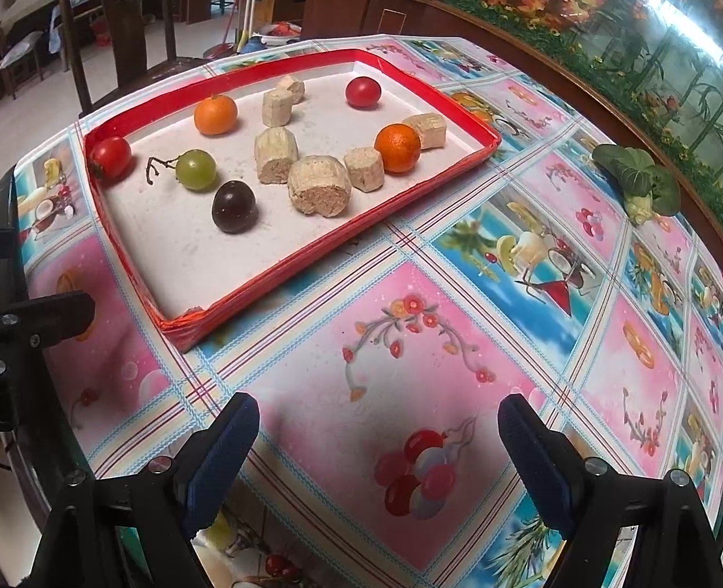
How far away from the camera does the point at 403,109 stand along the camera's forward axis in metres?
0.287

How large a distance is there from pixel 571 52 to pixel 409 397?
1352mm

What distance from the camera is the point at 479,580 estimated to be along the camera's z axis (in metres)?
0.109

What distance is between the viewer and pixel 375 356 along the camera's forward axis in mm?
162

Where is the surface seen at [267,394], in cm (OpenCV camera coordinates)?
(-4.3, 4.5, 14.1)

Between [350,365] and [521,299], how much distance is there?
12.3 centimetres

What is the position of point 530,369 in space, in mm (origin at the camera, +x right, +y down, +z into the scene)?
(101, 45, 177)

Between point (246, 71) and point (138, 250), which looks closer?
point (138, 250)

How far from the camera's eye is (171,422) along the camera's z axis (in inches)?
4.83

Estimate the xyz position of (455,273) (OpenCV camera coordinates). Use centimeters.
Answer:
(5.8, -1.3, 19.9)

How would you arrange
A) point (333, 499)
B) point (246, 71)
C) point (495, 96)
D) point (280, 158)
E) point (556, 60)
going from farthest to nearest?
point (556, 60)
point (495, 96)
point (246, 71)
point (280, 158)
point (333, 499)

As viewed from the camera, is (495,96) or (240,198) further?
(495,96)

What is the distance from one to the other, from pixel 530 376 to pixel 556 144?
1.125 feet

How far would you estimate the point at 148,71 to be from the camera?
0.709 m

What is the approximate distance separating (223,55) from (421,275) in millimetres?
2239

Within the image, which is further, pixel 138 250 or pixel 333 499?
pixel 138 250

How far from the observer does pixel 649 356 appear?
0.206 metres

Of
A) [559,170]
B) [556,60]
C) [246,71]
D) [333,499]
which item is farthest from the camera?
[556,60]

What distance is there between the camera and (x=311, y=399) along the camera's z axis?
0.474 ft

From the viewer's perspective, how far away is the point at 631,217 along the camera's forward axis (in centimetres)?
30.6

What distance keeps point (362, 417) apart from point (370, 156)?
15.4 cm

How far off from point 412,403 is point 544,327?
108 millimetres

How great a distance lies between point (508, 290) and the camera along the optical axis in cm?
20.2
